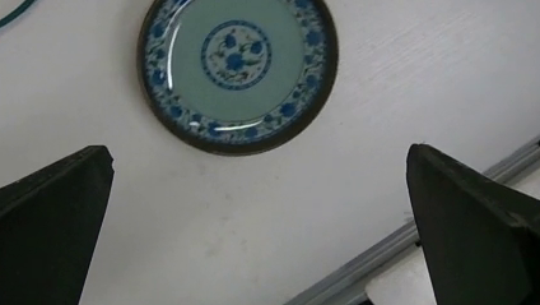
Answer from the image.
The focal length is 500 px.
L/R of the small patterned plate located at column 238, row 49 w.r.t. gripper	left
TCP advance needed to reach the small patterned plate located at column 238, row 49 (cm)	18.8
